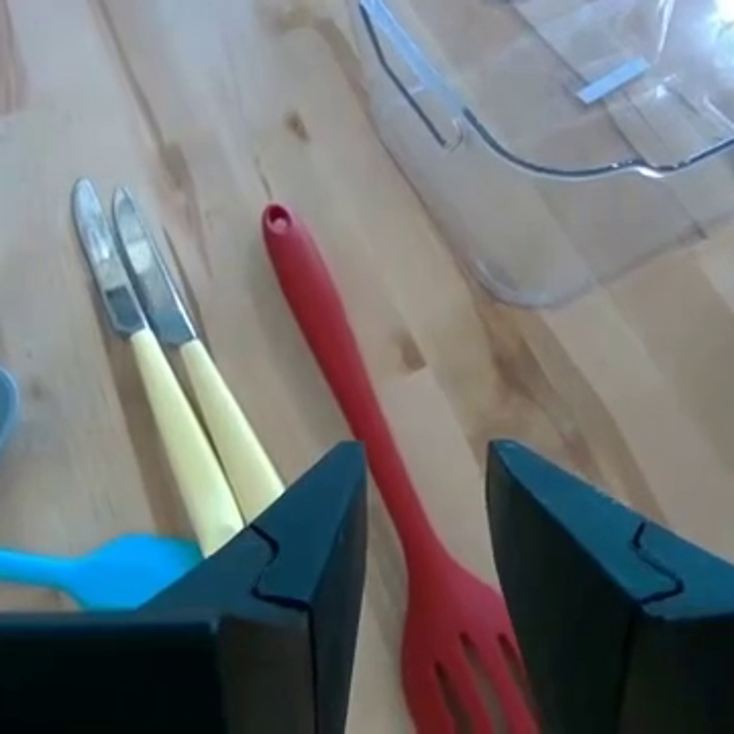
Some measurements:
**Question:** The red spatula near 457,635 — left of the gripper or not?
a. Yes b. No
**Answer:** b

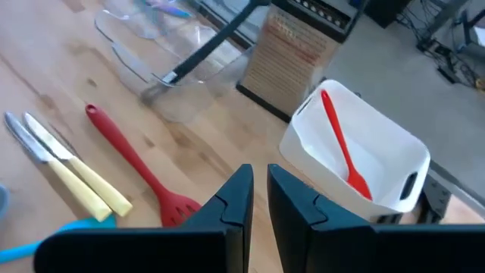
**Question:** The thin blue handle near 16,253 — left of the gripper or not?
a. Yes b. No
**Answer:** a

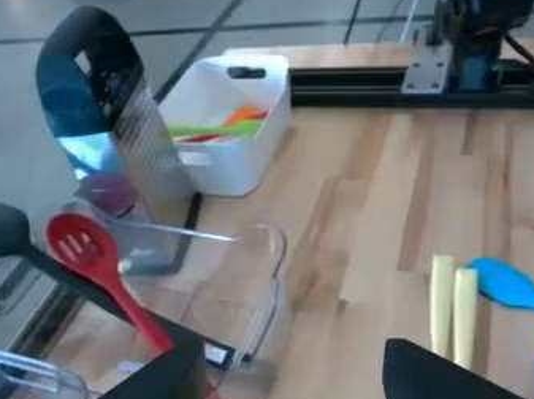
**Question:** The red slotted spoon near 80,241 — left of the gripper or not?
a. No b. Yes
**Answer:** b

